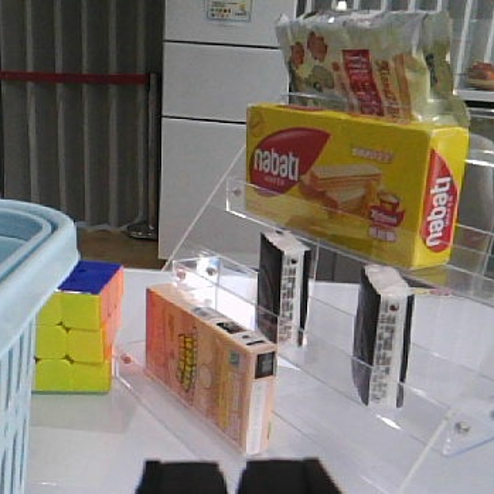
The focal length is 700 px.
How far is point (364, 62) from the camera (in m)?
0.505
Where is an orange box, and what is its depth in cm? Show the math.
Location: (370, 184)
Opposite edges: (343, 246), (359, 115)
Apparent span = sqrt((359 - 343)^2 + (246 - 115)^2) = 132 px
Actual span ≈ 9.2 cm
Depth = focal length * actual span / apparent span = 700 * 9.2 / 132 = 48.8 cm
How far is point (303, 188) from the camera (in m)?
0.535
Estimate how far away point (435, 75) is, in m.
0.487
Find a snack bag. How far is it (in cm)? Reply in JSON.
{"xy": [367, 62], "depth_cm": 50.3}
